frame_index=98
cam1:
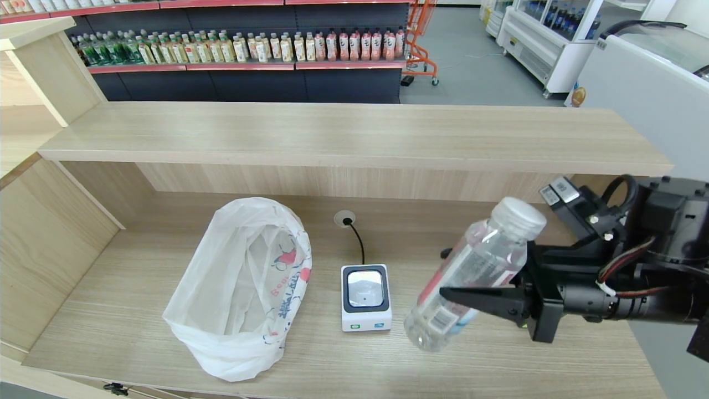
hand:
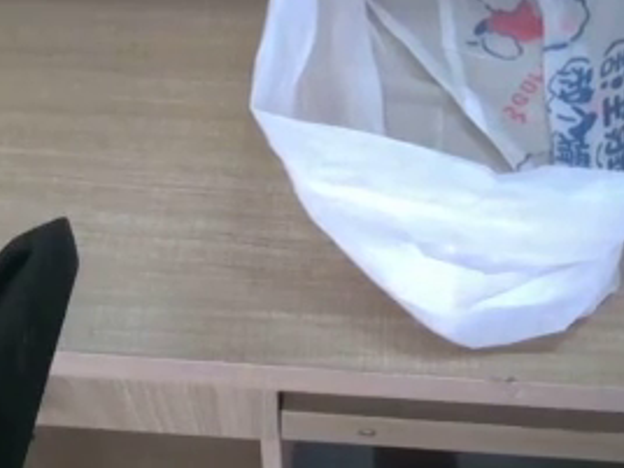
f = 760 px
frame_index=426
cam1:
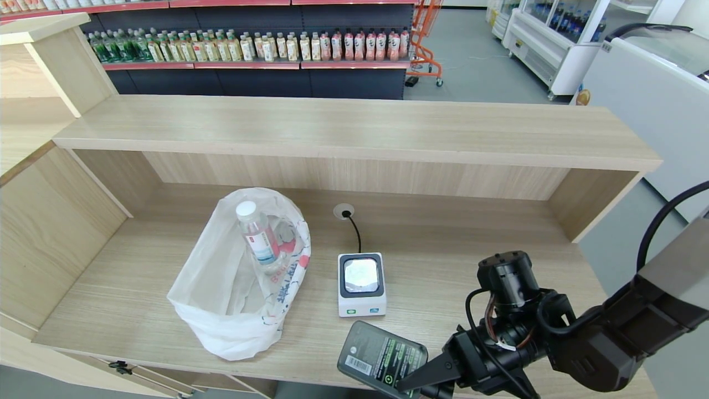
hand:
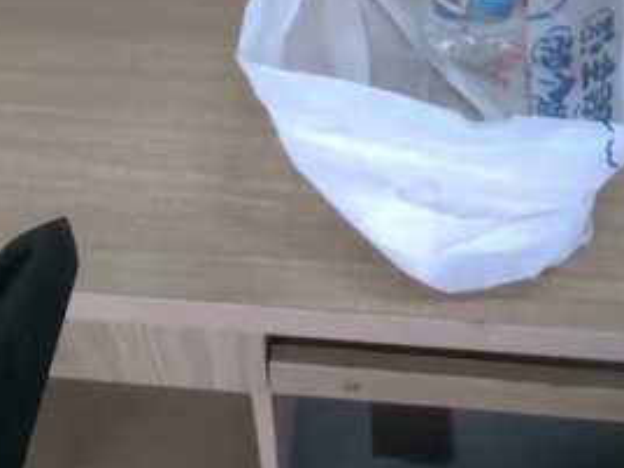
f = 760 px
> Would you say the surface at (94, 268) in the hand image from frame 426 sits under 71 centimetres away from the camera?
yes
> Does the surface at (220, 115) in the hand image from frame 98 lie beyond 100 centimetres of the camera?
no
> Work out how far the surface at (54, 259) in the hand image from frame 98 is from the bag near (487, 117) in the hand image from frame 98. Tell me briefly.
Somewhere around 37.9 centimetres.
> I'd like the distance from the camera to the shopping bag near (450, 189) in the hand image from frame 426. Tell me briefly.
Estimated at 37.2 centimetres.
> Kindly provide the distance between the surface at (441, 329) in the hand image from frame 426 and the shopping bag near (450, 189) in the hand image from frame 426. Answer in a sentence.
The distance is about 7.4 centimetres.
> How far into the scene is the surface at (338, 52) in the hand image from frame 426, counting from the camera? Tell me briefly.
Roughly 48.1 centimetres from the viewpoint.
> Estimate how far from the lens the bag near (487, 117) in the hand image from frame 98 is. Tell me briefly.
Roughly 46.4 centimetres.
